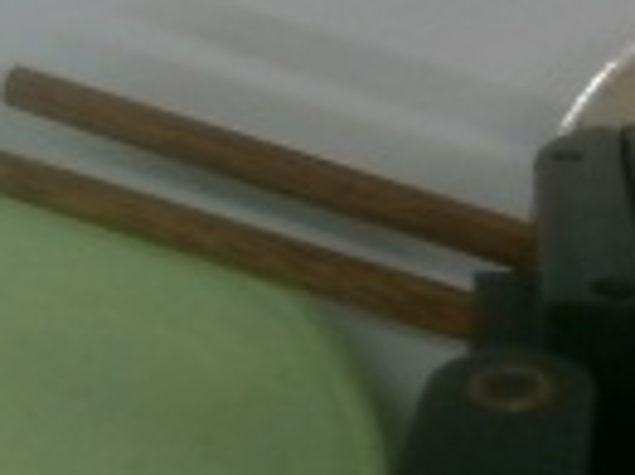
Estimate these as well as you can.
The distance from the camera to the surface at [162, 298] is 0.132 meters.
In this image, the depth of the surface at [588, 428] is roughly 0.064 meters.
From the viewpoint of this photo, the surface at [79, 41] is 0.136 meters away.
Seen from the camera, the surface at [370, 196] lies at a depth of 0.130 meters.
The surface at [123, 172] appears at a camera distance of 0.137 meters.
